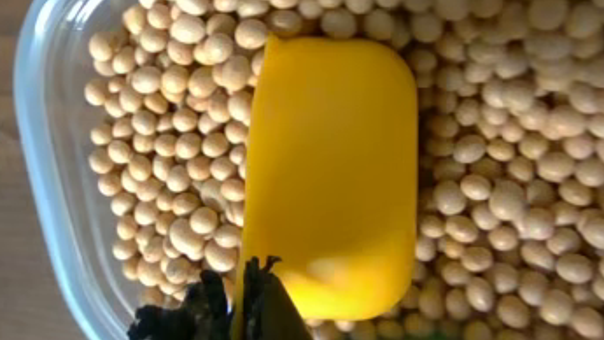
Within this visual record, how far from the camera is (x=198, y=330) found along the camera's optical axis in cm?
8.1

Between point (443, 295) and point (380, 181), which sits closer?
point (380, 181)

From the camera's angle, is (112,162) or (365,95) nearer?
(365,95)

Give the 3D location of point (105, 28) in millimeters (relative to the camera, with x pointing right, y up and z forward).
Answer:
(-46, 33, 126)

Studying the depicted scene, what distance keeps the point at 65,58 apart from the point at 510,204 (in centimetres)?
10.2

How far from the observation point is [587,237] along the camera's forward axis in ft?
0.41

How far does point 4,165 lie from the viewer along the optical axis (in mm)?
231

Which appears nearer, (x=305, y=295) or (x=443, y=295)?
(x=305, y=295)

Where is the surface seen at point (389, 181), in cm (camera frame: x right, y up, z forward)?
(1.7, -0.2, 11.6)

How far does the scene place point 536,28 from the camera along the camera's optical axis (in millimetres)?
111

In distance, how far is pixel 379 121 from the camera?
4.54 inches

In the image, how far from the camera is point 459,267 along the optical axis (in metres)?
0.14

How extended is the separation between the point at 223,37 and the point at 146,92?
24mm

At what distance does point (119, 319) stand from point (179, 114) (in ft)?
0.18

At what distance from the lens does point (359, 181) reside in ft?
0.37

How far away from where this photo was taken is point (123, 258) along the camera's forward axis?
0.476 feet

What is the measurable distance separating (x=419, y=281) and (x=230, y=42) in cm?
7.1

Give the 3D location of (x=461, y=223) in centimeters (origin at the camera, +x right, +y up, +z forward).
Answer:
(3.4, -1.1, 13.3)

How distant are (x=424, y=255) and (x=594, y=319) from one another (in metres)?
0.04

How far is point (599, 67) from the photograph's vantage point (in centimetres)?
11.0

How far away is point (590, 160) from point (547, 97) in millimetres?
15
